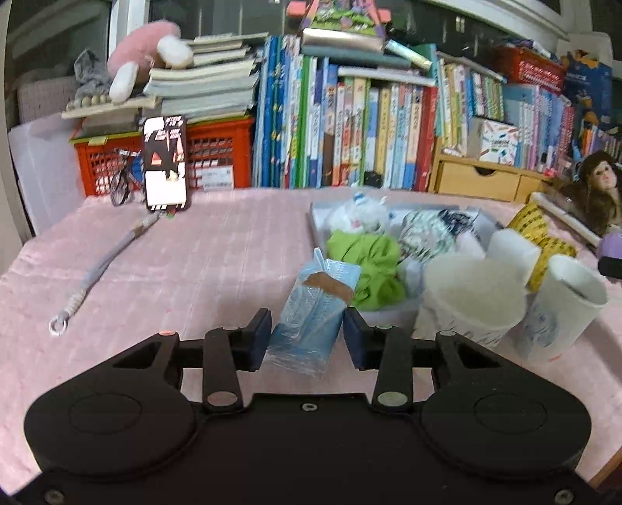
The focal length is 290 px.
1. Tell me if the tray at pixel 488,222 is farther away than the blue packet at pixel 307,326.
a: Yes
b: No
a
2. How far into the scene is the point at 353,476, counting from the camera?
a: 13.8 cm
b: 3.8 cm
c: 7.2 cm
b
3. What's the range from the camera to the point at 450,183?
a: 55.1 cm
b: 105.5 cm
a
